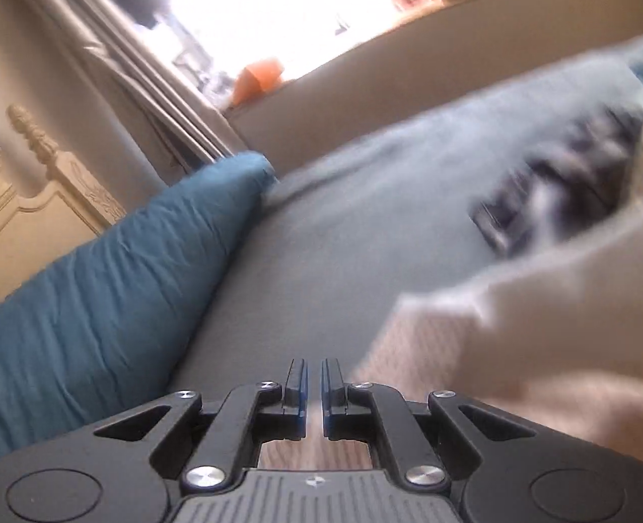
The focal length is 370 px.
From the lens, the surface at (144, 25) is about 136.2 centimetres away.
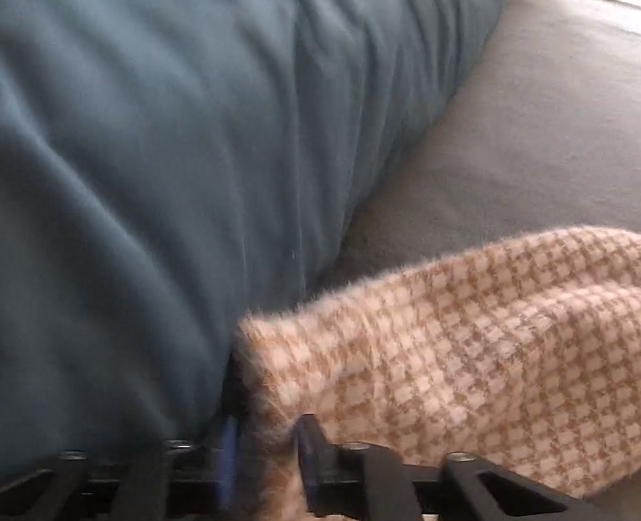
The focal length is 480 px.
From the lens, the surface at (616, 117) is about 43.4 centimetres away.
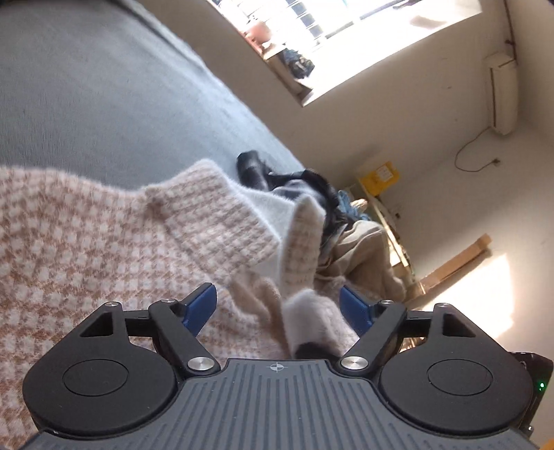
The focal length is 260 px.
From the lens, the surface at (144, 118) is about 27.6 centimetres away.
